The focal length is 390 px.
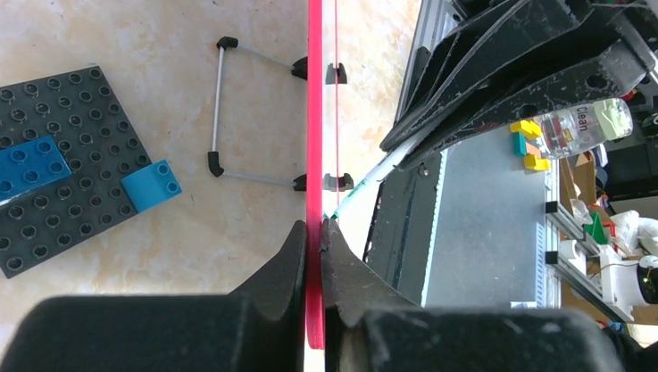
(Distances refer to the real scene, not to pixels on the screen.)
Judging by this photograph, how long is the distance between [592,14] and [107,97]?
0.333m

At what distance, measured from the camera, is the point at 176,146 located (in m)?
0.361

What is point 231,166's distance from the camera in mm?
396

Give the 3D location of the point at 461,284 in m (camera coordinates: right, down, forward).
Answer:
(0.209, 0.155, 0.620)

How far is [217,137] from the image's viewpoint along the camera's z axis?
1.277ft

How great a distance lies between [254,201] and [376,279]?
33.0 cm

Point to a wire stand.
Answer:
(218, 109)

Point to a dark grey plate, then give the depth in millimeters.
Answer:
(93, 117), 306 millimeters

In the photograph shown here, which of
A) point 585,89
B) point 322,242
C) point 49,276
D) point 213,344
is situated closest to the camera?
point 213,344

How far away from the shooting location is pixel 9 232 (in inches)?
10.18

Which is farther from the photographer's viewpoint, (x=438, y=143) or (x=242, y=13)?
(x=242, y=13)

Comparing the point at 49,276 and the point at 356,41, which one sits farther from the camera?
the point at 356,41

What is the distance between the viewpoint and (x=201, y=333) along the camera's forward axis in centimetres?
3.2

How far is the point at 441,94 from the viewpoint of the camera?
0.203 m

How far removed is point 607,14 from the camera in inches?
5.89

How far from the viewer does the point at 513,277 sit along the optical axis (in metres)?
0.739

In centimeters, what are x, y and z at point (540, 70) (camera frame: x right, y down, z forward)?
(9.8, -5.3, 18.0)

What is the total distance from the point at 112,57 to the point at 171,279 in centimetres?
20.6

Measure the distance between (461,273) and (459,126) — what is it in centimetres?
47.0
